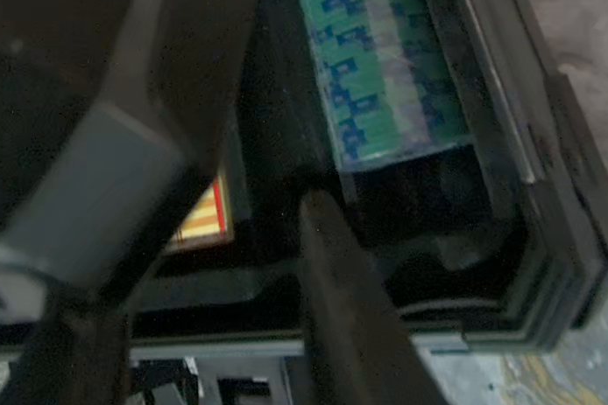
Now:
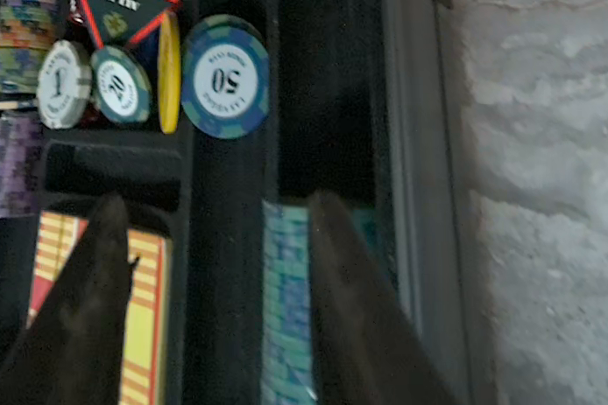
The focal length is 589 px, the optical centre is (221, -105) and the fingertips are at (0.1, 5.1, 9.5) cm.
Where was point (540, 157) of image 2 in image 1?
[544, 11]
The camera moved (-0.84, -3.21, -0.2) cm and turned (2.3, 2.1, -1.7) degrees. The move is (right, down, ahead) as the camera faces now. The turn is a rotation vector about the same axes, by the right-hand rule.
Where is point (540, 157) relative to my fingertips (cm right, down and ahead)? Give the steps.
In image 1: (544, 11)
Lens distortion: small, but non-square pixels can throw off triangulation
Depth ≈ 17.7 cm
Right of the camera ≈ 9.6 cm
Down from the camera ≈ 7.4 cm
From the fingertips = (right, down, depth) − fingertips = (9.6, 7.4, 17.7) − (0.1, 5.1, 9.5) = (9.5, 2.3, 8.2) cm
If I closed now, would that point be between the fingertips? no
